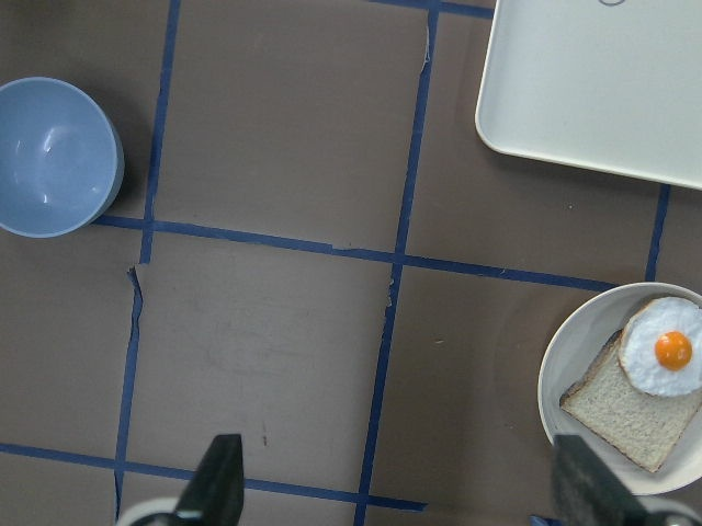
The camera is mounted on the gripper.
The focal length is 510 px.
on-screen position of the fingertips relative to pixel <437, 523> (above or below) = above
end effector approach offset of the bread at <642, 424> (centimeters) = 30
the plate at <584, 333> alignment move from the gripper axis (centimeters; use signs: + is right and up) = 20, -4
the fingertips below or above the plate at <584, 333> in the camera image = below
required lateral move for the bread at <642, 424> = right
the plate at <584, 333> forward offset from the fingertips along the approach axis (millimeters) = 320
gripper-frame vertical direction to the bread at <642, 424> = down
